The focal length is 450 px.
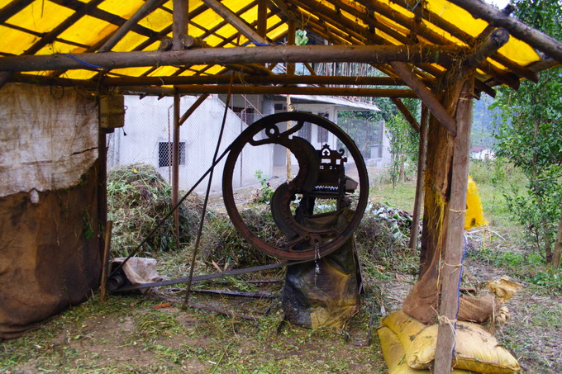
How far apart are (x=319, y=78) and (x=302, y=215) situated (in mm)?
1477

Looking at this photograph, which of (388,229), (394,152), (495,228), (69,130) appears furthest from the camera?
(394,152)

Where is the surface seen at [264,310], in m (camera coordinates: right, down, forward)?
(-0.18, 1.35, 4.96)

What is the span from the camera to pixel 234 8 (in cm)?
504

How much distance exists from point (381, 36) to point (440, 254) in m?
1.99

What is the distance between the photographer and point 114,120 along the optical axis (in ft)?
16.5

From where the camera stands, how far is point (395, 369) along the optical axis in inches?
135

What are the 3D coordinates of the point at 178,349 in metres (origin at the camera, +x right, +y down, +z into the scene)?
(-0.91, 1.46, 4.05)

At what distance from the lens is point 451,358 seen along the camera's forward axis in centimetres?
308

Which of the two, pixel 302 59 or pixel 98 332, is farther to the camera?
pixel 98 332

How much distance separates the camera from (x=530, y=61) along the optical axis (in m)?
3.16

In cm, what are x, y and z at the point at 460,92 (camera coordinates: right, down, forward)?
(119, -62, 300)

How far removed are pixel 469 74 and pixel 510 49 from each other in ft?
1.44

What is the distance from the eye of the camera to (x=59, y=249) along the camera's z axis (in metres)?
4.57

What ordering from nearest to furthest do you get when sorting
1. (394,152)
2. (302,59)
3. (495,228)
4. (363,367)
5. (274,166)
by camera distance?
(302,59) < (363,367) < (495,228) < (394,152) < (274,166)

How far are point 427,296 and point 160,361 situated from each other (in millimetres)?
2265

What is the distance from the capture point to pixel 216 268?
6.21 m

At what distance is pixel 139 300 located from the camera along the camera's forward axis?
5.11 m

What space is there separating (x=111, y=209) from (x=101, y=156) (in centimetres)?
218

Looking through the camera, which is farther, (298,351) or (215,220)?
(215,220)

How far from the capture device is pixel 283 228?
189 inches

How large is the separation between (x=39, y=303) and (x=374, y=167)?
17.2m

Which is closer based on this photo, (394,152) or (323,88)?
(323,88)
